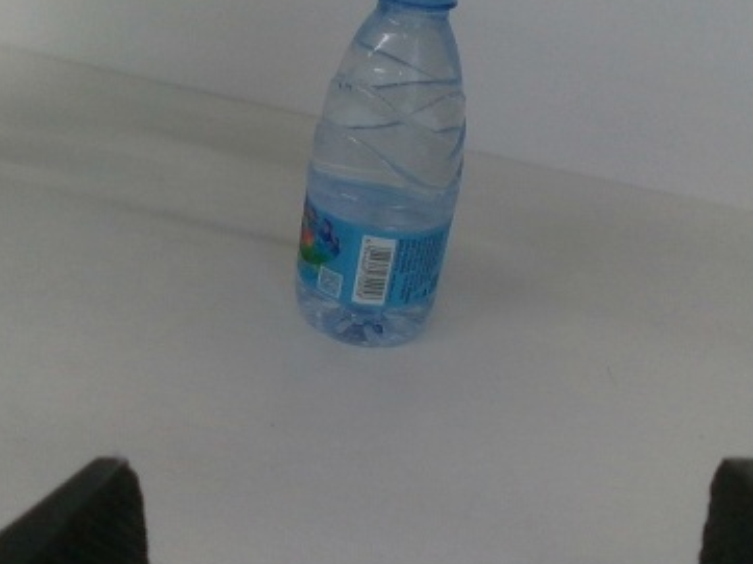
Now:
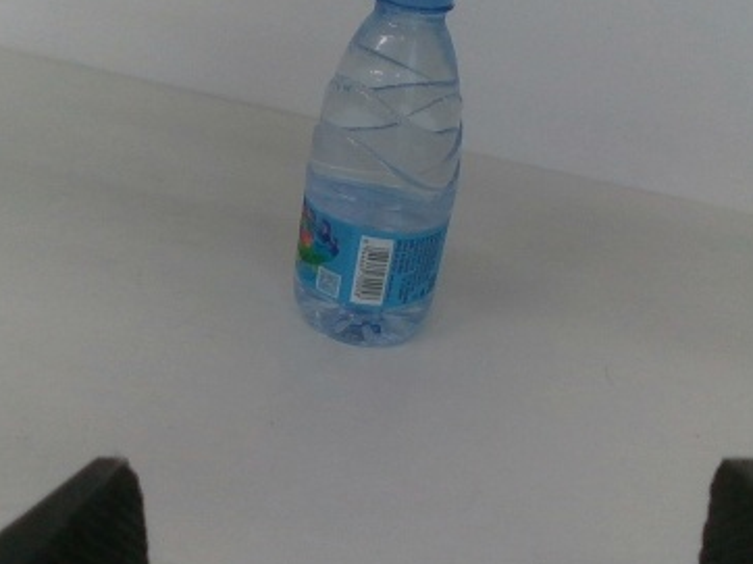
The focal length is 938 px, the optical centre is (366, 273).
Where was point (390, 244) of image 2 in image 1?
[392, 244]
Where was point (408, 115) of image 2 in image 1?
[410, 113]
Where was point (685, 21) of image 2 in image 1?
[689, 19]
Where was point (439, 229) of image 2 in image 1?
[442, 229]
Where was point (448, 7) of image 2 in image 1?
[451, 4]
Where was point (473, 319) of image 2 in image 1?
[475, 319]
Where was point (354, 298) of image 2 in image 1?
[356, 298]
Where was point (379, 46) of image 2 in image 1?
[381, 44]
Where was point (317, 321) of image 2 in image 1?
[318, 321]
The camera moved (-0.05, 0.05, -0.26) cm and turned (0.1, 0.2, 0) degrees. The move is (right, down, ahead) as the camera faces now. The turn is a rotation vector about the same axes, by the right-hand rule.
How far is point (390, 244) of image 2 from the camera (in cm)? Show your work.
In image 1: (392, 244)
Lens distortion: small
With the camera's turn undone = (392, 244) rotated by (-0.1, -0.2, 0) degrees = (389, 246)
Disparity in y = 246 - 244 = 2 px, too small to triangulate
Estimated depth ≈ 39.5 cm
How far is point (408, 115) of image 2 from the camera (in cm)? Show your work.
In image 1: (410, 113)
Lens distortion: small
With the camera's turn undone = (410, 113) rotated by (-0.1, -0.2, 0) degrees = (407, 115)
Disparity in x = 407 - 408 = -1 px, too small to triangulate
Estimated depth ≈ 37.2 cm
